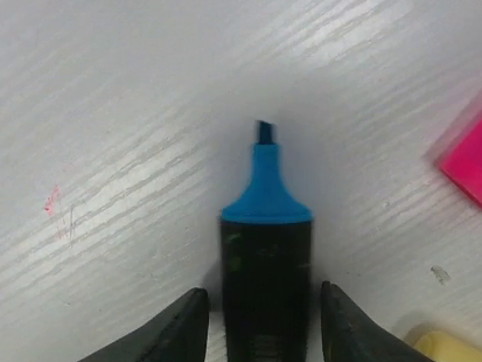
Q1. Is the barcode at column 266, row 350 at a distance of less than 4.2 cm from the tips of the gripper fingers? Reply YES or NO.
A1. YES

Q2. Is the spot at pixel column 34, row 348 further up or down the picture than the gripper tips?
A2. down

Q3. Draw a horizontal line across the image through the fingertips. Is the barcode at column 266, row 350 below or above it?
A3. below

